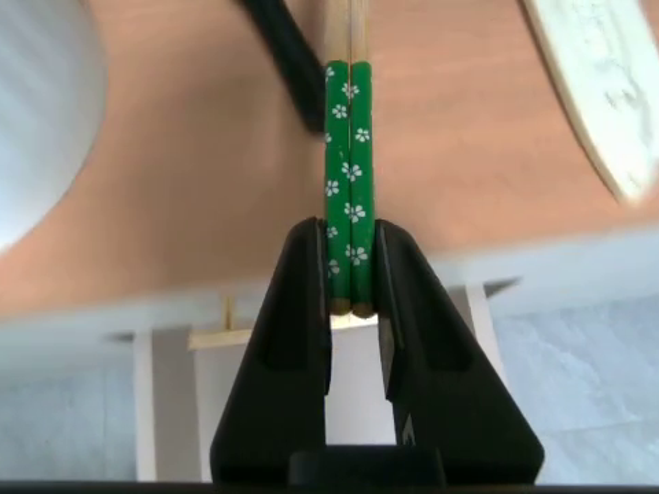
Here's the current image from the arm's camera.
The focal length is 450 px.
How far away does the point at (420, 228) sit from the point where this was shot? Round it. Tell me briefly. 0.20 m, roughly.
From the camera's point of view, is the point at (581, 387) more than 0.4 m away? Yes.
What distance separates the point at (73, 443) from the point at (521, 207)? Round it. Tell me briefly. Best guess: 1.03 m.
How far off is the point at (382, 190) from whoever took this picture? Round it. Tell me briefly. 0.21 m.
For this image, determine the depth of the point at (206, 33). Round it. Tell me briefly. About 0.23 m.
